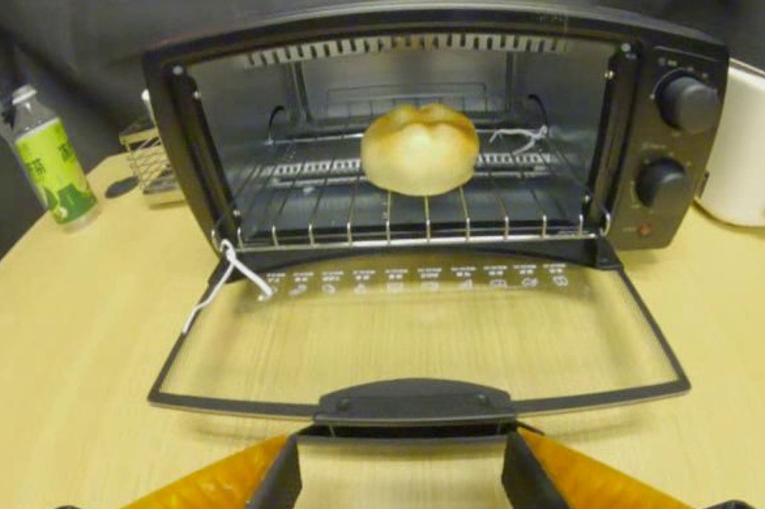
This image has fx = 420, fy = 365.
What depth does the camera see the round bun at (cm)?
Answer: 21.2 cm
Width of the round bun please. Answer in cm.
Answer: 6.5 cm
